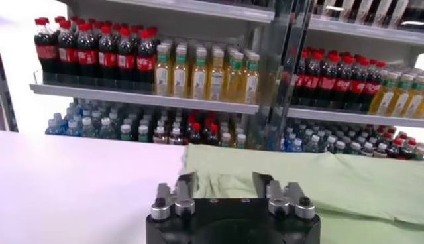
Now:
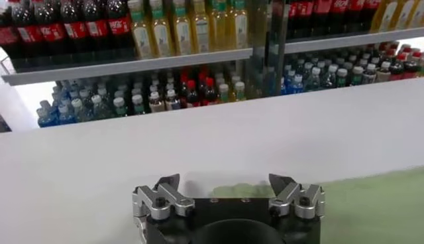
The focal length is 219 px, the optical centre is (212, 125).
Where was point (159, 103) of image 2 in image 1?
[163, 138]
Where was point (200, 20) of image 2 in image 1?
[216, 72]
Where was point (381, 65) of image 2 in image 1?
[378, 146]
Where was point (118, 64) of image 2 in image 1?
[135, 95]
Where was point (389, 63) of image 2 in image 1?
[385, 146]
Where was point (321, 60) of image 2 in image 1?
[322, 129]
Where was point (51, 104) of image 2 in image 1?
[62, 117]
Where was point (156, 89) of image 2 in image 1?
[163, 125]
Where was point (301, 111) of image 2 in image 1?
[289, 168]
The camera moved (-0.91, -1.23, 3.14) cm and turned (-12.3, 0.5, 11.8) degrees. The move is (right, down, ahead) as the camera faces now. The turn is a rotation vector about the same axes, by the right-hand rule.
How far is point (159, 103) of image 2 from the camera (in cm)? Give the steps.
Same point in image 1: (163, 138)
Lens distortion: small
With the camera's turn undone = (163, 138) rotated by (12.3, -0.5, -11.8) degrees = (160, 101)
Parallax in y = 101 - 103 = -2 px, too small to triangulate
Depth by eye ≈ 89.7 cm
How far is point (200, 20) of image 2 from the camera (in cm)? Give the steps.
Same point in image 1: (216, 72)
Lens distortion: small
With the camera's turn undone = (216, 72) rotated by (12.3, -0.5, -11.8) degrees = (197, 20)
Parallax in x = 197 - 200 = -3 px, too small to triangulate
Depth by eye ≈ 77.1 cm
